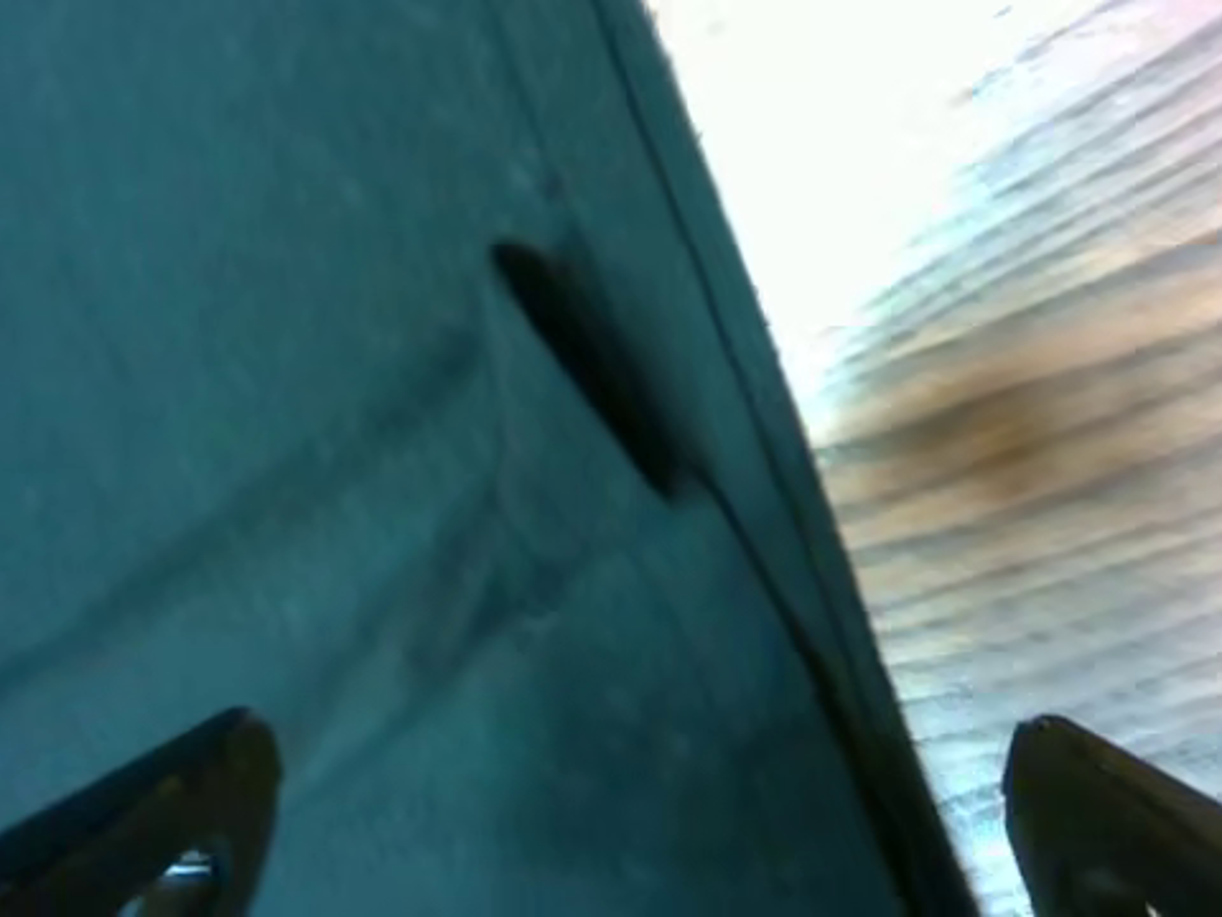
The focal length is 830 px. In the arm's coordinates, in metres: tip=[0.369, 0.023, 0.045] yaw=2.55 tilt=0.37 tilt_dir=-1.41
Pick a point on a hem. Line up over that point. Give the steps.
Hem: pixel (724, 485)
Spot straight below the gripper: (719, 606)
Gap right in the image ≈ 0.001 m
Gap up in the image ≈ 0.022 m
Image right, in the arm's axes = (cos(yaw), sin(yaw)) = (cos(2.55), sin(2.55)) = (-0.830, 0.558)
Image up, in the arm's axes = (-sin(yaw), cos(yaw)) = (-0.558, -0.830)
Move = gap right × image right + gap up × image up = 0.001 × (-0.830, 0.558) + 0.022 × (-0.558, -0.830) = (-0.013, -0.018) m
Target = tip + move = (0.369, 0.023) + (-0.013, -0.018) = (0.356, 0.005) m
Distance to move = √((-0.013)² + (-0.018)²) = 0.022 m
Lined up before moving (within 0.02 m)? 0.022 ≥ 0.02, so no
